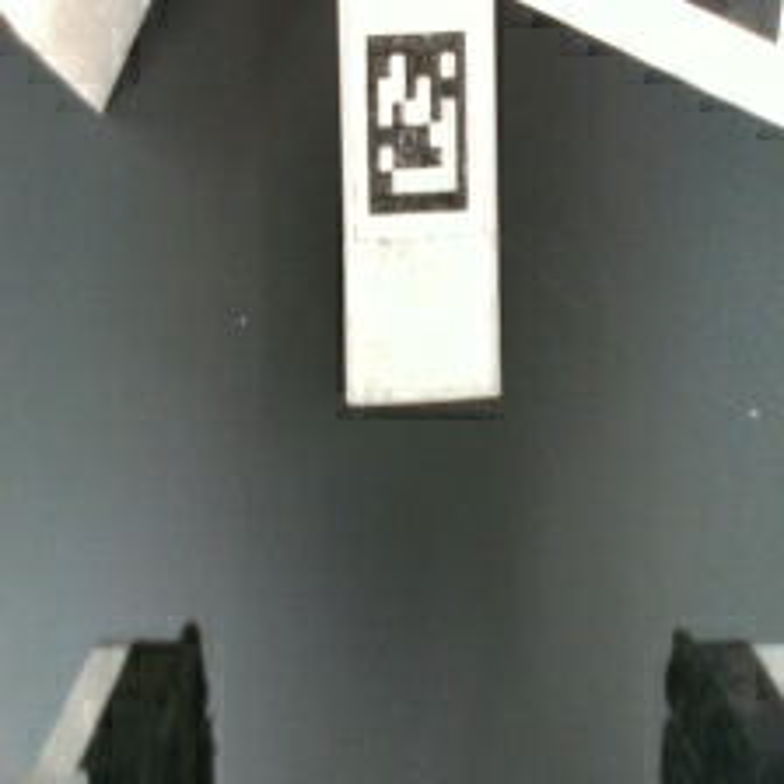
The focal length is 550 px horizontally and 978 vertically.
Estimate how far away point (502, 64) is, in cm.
14.0
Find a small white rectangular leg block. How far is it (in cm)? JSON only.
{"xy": [418, 78], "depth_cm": 11.0}
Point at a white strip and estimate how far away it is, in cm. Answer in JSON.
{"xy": [687, 43], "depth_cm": 14.2}
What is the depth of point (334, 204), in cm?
13.9
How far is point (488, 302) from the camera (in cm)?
11.0
